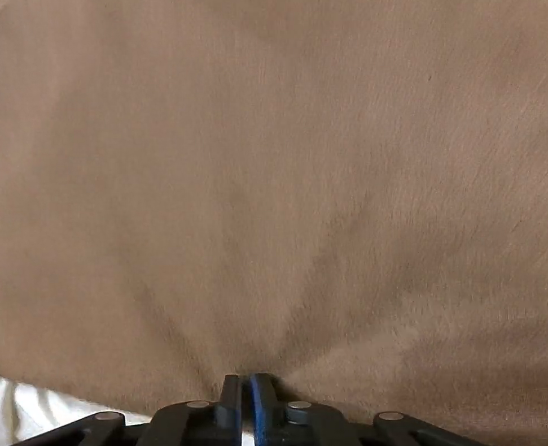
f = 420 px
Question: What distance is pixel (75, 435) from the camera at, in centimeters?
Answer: Somewhere near 7.4 centimeters.

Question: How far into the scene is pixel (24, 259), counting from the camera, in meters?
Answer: The depth is 0.240 meters.

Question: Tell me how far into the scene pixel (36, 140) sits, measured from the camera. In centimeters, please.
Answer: 25.0 centimeters.

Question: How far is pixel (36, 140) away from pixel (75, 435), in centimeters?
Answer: Around 23.6 centimeters.

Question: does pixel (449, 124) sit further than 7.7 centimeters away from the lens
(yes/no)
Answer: yes

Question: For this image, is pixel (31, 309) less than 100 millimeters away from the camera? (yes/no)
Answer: no

